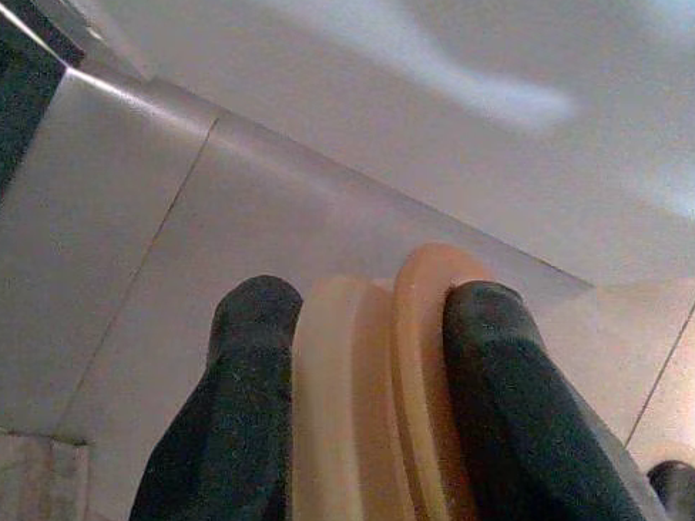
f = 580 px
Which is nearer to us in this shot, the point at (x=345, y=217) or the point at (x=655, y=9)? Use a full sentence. Of the point at (x=345, y=217) and the point at (x=655, y=9), the one in front from the camera's view is the point at (x=655, y=9).
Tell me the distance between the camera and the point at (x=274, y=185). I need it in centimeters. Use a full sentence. The distance between the camera and the point at (x=274, y=185) comes out to 67.3 cm.
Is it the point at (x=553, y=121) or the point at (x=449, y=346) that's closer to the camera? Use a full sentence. Depth-wise, of the point at (x=553, y=121) and the point at (x=449, y=346), the nearer is the point at (x=449, y=346).
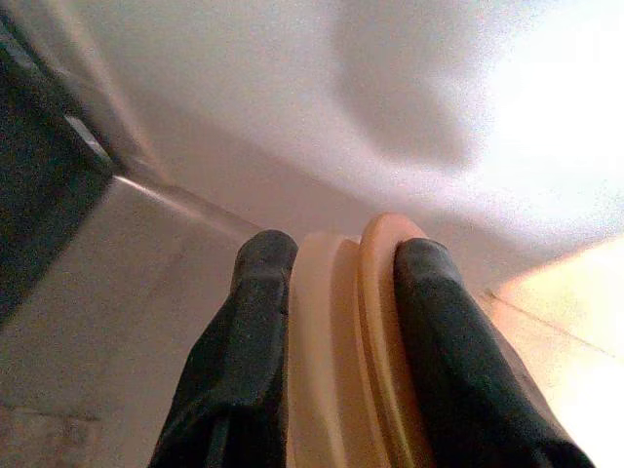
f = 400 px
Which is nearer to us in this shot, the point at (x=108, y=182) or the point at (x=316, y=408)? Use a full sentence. Of the point at (x=108, y=182) and the point at (x=316, y=408), the one in front from the camera's view is the point at (x=316, y=408).
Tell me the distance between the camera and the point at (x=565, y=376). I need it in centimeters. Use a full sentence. The distance between the camera and the point at (x=565, y=376) comes out to 76.3 cm.
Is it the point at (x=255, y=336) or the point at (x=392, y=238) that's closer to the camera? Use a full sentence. Depth-wise, of the point at (x=255, y=336) and the point at (x=392, y=238), the nearer is the point at (x=255, y=336).
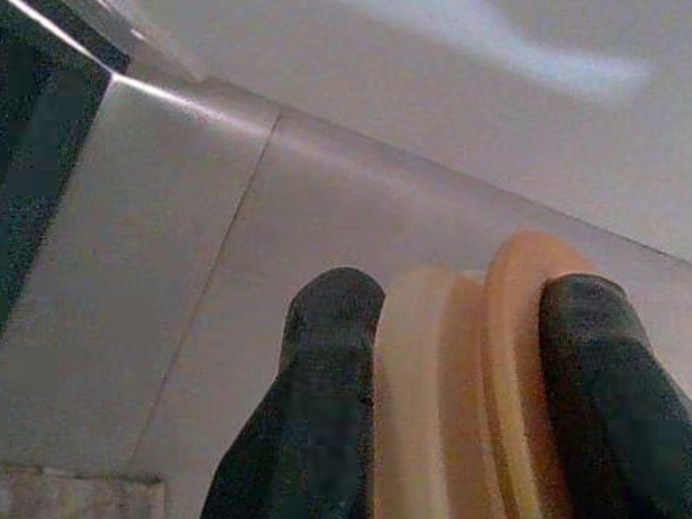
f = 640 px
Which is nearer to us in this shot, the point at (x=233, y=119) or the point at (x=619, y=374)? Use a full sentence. Of the point at (x=233, y=119) and the point at (x=619, y=374), the one in front from the camera's view is the point at (x=619, y=374).
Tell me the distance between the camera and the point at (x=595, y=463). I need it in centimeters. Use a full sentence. The distance between the camera and the point at (x=595, y=463) comes out to 6.0 cm.
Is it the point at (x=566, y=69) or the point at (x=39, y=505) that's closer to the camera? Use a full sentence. Depth-wise, of the point at (x=566, y=69) and the point at (x=39, y=505), the nearer is the point at (x=566, y=69).
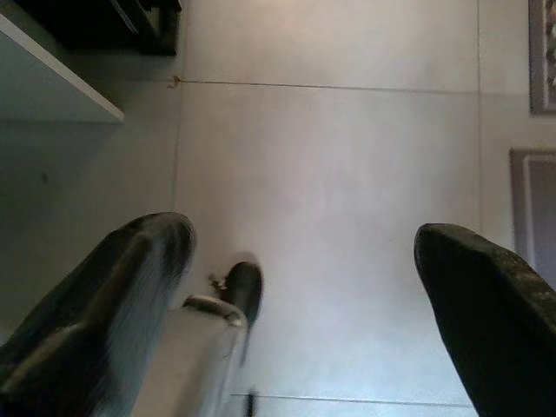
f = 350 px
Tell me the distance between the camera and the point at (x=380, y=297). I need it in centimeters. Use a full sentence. The distance between the camera and the point at (x=380, y=297) comes out to 64.2 cm.
